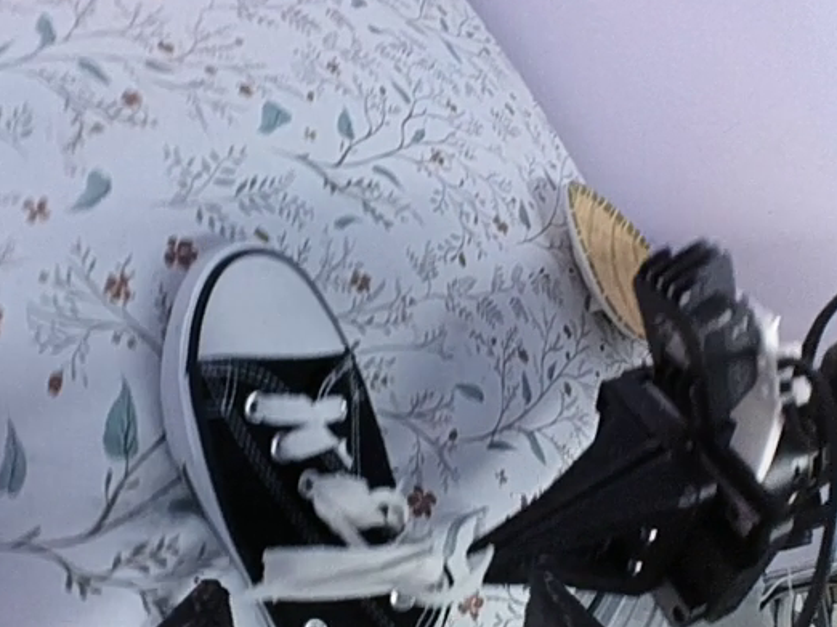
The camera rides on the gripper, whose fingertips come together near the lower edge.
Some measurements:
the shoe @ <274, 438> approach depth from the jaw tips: 9.0 cm
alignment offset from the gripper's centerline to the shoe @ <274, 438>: 3.7 cm left; 2.7 cm down
